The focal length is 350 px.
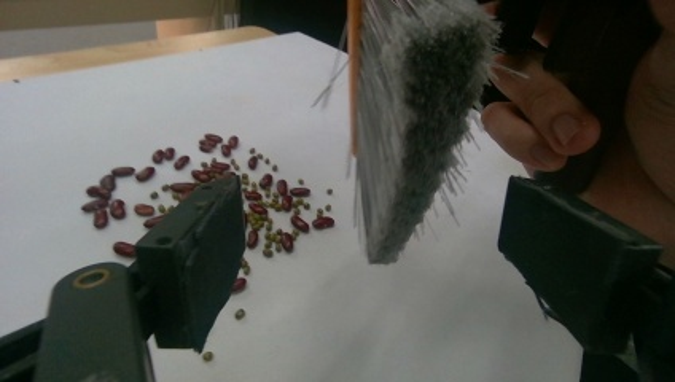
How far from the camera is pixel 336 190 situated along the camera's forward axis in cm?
28.9

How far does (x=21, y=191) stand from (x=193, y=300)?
23.6 cm

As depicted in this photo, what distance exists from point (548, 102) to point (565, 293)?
0.10m

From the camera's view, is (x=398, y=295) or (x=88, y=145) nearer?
(x=398, y=295)

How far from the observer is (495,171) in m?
0.36

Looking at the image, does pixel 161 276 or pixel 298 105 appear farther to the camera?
pixel 298 105

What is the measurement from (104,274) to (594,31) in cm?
16.8

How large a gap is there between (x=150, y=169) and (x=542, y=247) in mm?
263

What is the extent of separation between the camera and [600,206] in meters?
0.15

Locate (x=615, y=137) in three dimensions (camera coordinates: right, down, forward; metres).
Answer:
(0.114, -0.022, 0.141)

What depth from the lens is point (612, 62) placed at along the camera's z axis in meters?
0.13

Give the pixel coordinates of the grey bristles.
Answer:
(413, 120)

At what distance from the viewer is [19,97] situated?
0.30 m

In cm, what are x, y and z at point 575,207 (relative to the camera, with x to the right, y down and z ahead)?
(5.2, 0.4, 7.5)

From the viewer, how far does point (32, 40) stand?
1.14 metres

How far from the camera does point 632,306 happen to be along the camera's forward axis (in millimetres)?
66

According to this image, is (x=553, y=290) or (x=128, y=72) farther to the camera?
(x=128, y=72)

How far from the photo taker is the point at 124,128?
11.80 inches
